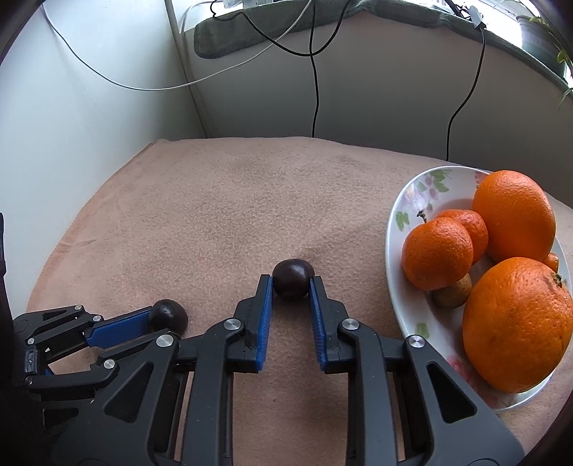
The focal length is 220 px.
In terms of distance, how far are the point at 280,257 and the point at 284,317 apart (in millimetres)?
41

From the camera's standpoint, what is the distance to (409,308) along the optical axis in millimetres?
86

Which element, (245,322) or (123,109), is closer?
(245,322)

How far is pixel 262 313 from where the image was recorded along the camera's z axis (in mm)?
87

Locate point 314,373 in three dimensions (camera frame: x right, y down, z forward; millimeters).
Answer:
(14, 78, 97)

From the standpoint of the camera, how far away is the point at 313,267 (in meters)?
0.136

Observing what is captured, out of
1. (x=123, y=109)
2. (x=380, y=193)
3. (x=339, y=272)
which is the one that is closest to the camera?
(x=339, y=272)

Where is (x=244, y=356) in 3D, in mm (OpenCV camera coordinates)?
(-15, 45, 66)

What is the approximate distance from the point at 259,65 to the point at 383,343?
1.322ft

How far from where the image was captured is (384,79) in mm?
256

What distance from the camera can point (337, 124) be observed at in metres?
0.341

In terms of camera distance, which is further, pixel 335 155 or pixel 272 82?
pixel 272 82

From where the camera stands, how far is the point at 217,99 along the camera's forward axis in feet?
1.245

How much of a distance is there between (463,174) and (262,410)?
215mm

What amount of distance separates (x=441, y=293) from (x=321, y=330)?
0.238 ft

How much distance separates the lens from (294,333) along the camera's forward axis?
0.373 ft

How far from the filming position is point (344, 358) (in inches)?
2.57
